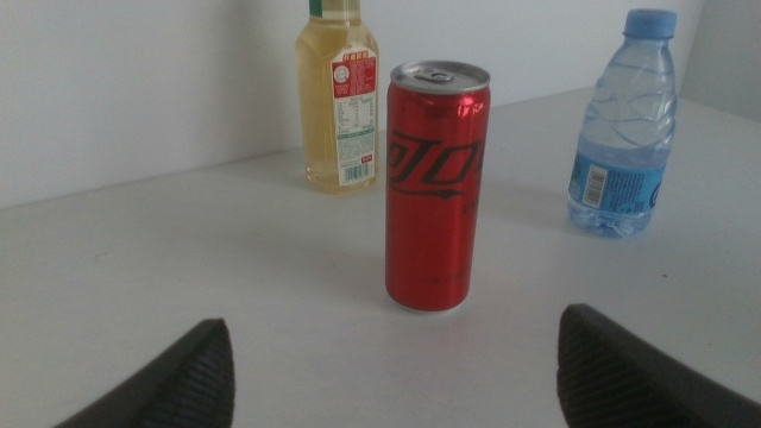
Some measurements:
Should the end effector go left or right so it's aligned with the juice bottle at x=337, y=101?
Left.
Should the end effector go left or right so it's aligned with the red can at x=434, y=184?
Right.
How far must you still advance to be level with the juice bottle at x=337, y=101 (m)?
About 0.35 meters.
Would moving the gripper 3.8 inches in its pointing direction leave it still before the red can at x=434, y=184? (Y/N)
Y.
